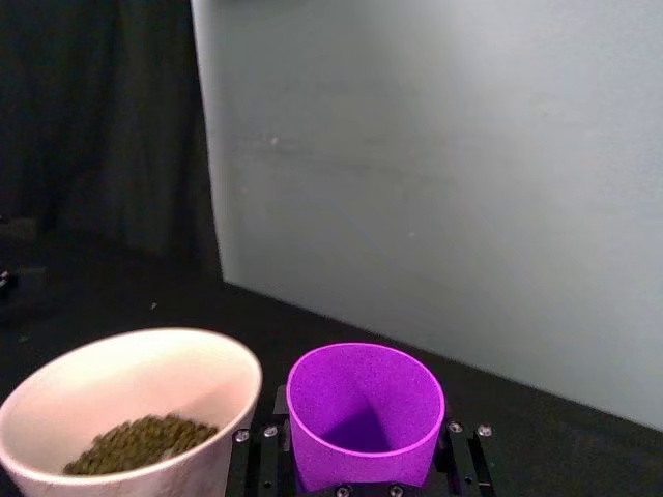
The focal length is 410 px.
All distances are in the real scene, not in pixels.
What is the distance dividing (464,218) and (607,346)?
0.937 ft

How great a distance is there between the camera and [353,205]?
0.786 meters

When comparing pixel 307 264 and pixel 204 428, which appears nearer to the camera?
pixel 204 428

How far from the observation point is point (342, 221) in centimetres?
80.9

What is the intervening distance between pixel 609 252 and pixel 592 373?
198 mm

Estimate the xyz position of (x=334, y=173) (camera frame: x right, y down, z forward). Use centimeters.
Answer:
(0.7, -14.7, 79.5)

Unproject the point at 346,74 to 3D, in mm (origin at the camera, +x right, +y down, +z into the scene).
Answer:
(29, -316, 734)

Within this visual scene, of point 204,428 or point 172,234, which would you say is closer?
point 204,428

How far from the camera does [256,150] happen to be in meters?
0.888

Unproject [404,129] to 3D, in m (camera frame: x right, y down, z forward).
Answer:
(0.126, -0.204, 0.698)

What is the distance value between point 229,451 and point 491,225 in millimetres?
564

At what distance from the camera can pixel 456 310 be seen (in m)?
0.727

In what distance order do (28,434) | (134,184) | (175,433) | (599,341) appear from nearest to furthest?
(28,434)
(175,433)
(599,341)
(134,184)

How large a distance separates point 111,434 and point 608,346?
2.165ft

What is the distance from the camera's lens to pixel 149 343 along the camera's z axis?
0.941 ft

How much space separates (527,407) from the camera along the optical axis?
344 mm

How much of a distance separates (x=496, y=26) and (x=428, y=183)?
250 mm

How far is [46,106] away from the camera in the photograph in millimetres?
762

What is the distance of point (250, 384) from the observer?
25.2 centimetres

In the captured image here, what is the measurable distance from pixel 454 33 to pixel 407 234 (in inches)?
13.04

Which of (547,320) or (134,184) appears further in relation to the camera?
(134,184)

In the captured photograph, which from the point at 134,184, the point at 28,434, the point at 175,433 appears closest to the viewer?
the point at 28,434

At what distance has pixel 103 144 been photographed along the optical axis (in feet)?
2.748
